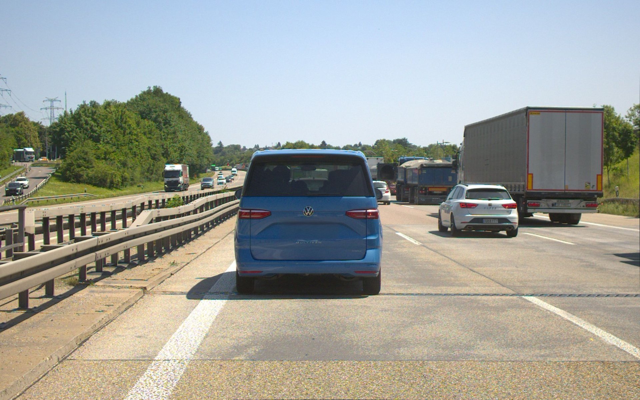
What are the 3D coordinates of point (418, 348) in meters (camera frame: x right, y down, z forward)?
(0.88, 1.33, 9.99)

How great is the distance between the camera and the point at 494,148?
45960mm

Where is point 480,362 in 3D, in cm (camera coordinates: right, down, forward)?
(133, 136, 936)

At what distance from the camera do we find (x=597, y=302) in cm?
1393

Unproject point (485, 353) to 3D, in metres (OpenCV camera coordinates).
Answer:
(1.45, 1.35, 9.84)

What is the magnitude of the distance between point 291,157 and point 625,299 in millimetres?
4556

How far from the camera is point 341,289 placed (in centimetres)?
1523

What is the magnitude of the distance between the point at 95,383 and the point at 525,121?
108ft

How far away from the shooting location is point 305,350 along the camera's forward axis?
990 centimetres

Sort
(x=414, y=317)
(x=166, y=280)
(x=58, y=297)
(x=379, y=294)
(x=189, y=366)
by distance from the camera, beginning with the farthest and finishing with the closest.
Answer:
(x=166, y=280)
(x=379, y=294)
(x=58, y=297)
(x=414, y=317)
(x=189, y=366)

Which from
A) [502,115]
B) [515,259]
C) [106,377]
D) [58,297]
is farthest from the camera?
[502,115]

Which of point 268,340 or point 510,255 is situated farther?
point 510,255

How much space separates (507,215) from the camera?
96.3 feet

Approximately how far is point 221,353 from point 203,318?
238 cm

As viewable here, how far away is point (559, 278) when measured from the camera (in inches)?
674

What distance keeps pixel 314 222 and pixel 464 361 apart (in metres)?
4.71

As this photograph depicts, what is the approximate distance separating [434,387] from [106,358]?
2.80 meters

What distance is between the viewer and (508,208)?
2939 cm

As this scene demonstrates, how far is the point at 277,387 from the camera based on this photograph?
815 centimetres

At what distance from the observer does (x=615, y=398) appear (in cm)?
790

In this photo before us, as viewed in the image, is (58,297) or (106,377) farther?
(58,297)

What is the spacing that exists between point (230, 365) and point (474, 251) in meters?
14.8
